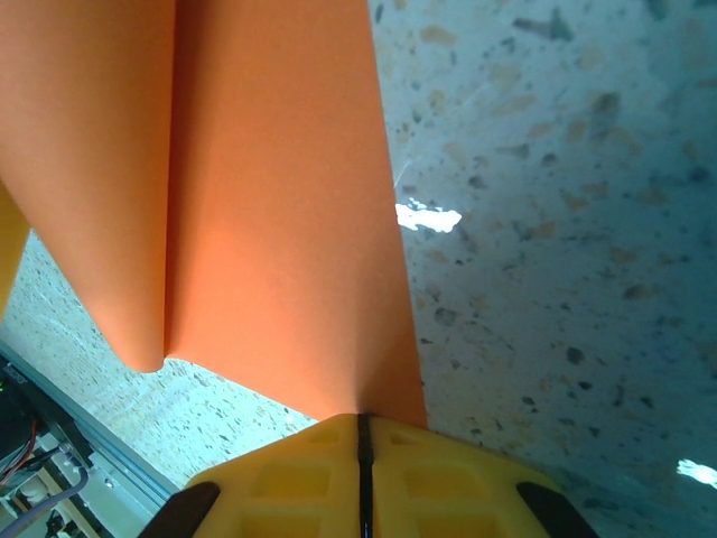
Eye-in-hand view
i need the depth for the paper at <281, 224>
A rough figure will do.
7 cm.

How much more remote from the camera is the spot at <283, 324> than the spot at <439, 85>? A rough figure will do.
4 cm.

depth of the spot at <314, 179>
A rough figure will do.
7 cm.

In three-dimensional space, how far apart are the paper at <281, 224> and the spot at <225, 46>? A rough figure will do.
3 cm.

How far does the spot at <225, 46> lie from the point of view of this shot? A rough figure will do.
6 cm.

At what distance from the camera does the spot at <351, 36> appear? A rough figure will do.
5 cm.

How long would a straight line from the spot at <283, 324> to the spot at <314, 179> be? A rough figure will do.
4 cm.

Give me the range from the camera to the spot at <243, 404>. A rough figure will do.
13 cm.

